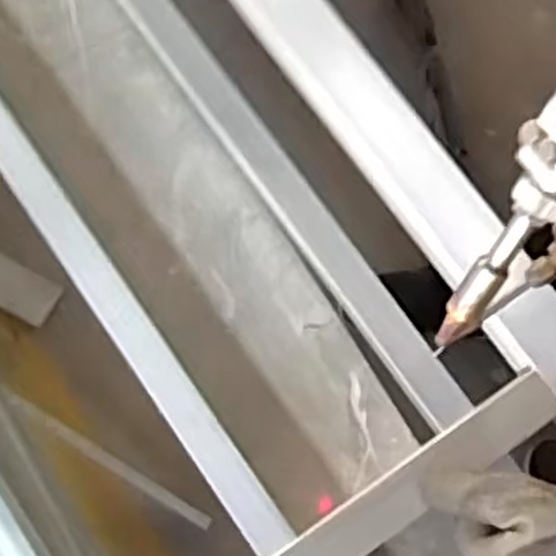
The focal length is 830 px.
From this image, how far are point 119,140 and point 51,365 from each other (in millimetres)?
747

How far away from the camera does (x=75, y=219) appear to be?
0.556 metres

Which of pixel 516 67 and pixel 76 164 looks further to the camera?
pixel 516 67

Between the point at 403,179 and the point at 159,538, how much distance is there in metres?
0.778

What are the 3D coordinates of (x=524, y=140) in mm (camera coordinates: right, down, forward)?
(112, -62, 378)

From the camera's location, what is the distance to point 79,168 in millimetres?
577

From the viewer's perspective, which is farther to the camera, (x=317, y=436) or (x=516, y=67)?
(x=516, y=67)

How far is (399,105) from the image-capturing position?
1.801 feet

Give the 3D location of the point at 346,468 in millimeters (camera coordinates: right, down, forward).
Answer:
(45, 125, 534)

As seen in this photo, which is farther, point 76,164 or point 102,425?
point 102,425

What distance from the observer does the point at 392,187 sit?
56.5 cm

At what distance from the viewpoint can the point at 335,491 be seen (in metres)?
0.533

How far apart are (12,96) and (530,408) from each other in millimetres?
411

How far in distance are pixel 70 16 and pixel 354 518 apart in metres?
0.413

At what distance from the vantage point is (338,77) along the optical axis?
56.5 centimetres

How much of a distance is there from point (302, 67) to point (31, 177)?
20.0 cm

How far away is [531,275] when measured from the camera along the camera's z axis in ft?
1.407

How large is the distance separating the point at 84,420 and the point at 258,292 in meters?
0.763

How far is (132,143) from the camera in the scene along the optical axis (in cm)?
59.0

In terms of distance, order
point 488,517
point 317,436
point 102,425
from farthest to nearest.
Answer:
point 102,425 → point 317,436 → point 488,517

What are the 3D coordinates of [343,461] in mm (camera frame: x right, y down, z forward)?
(43, 120, 535)

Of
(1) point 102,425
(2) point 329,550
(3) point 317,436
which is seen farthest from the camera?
(1) point 102,425

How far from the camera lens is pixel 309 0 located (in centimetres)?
57.0
